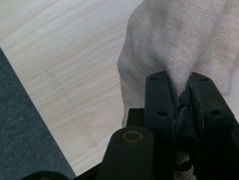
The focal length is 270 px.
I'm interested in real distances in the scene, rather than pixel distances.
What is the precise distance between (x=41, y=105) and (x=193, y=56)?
0.215 meters

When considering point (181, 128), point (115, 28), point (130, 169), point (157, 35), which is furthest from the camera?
point (115, 28)

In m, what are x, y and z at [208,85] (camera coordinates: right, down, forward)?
(0.032, -0.002, 0.094)

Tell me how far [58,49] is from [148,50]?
7.01 inches

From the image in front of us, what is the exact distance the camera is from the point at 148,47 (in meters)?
0.116

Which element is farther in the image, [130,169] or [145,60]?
[145,60]

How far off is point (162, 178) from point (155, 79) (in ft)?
0.124

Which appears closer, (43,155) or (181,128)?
(181,128)

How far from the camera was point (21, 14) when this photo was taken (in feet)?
0.919

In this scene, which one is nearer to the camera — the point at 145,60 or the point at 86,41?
the point at 145,60

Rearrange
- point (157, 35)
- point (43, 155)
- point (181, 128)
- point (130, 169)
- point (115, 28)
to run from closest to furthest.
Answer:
point (130, 169), point (181, 128), point (157, 35), point (115, 28), point (43, 155)

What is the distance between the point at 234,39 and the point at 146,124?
67mm

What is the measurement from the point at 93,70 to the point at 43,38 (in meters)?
0.061

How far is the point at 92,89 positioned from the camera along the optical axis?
0.906ft

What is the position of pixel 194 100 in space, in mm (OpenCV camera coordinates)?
(26, 4, 90)

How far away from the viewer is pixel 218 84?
123mm

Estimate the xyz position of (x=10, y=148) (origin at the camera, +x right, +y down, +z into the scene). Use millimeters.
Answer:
(-389, 209, 1040)

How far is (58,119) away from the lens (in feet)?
0.941

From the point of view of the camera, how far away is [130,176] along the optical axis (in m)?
0.059

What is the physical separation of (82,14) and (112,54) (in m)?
0.049

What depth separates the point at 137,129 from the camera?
76 millimetres

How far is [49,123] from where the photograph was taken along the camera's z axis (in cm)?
28.9

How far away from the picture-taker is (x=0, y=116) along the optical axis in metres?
1.029
